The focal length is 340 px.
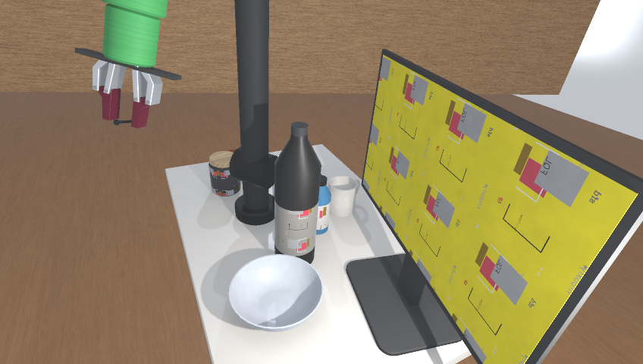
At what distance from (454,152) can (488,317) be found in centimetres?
21.7

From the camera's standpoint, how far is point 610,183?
0.916 feet

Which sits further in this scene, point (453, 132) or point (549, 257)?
point (453, 132)

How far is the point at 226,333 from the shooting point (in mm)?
589

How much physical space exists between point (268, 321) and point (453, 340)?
0.328m

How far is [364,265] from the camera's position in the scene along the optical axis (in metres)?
0.735

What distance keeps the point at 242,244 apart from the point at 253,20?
0.468 meters

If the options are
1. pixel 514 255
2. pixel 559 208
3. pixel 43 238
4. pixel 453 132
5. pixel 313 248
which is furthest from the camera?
pixel 43 238

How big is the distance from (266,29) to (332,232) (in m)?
0.473

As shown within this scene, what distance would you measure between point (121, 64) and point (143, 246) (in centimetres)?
160.5

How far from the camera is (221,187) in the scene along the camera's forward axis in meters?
0.912

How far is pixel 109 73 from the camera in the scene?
0.433m

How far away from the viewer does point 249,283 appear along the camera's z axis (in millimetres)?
657

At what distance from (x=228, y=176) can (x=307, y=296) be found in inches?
15.94

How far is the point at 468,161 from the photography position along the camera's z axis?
44.6 centimetres

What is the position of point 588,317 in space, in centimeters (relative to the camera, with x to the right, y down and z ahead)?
(126.0, 64.0, 161.0)

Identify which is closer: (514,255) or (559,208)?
(559,208)

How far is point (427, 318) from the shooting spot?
24.84 inches

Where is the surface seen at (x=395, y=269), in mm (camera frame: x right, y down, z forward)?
(159, 188, 732)

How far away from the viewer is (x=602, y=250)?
0.290 m

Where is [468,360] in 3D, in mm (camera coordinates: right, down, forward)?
(599, 725, 1383)

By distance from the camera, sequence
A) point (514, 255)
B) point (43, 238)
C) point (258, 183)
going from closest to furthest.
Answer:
point (514, 255), point (258, 183), point (43, 238)

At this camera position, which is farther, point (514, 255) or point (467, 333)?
point (467, 333)
